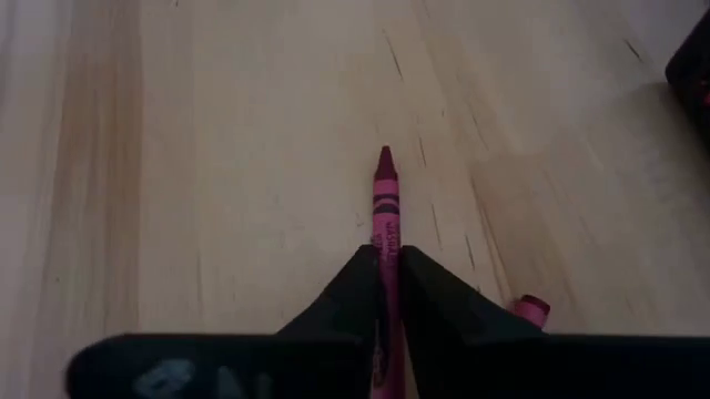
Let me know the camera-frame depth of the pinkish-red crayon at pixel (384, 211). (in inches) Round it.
4 inches
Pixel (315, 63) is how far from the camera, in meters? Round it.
0.13 meters
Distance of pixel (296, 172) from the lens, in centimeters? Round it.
11 centimeters
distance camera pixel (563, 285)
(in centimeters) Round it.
10 centimeters
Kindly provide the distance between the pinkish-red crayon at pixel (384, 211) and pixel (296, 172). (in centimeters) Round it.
3 centimeters
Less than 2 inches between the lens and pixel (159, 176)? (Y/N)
N
